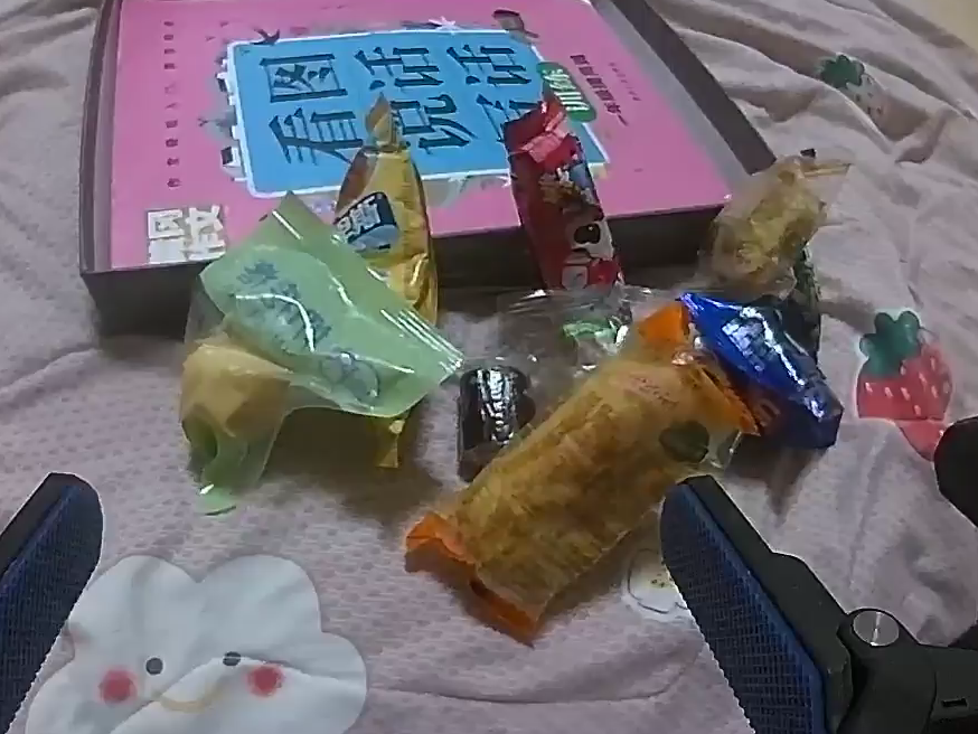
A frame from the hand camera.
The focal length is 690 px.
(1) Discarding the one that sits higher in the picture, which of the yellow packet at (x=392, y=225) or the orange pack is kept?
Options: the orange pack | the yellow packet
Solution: the orange pack
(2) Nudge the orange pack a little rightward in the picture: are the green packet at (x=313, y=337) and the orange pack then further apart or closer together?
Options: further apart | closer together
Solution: further apart
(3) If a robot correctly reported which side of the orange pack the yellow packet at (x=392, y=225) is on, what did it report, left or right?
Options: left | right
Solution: left
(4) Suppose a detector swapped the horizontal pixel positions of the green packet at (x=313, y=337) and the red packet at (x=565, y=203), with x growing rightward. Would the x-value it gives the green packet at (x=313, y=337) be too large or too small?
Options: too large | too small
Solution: too large
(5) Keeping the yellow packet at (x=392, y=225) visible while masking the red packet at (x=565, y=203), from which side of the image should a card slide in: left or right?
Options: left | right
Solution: right
